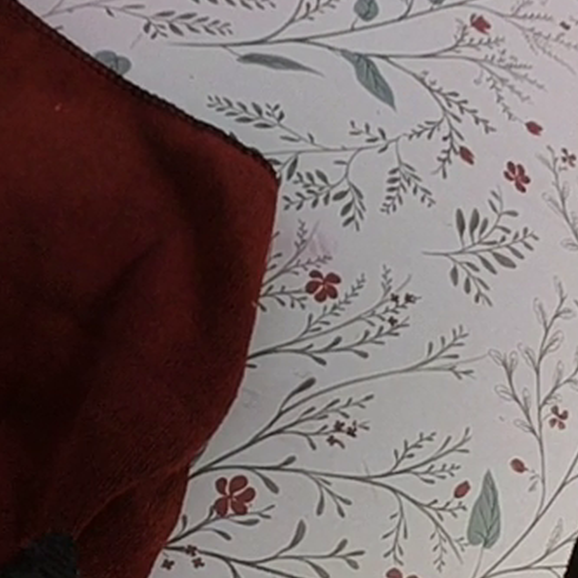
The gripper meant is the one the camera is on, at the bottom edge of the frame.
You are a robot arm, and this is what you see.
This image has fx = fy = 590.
the maroon towel at <19, 256> L/R of the gripper: left
wrist image vertical delta from the tool axis to the maroon towel at <19, 256>: 0.009 m up
TCP approach distance the maroon towel at <19, 256>: 0.116 m
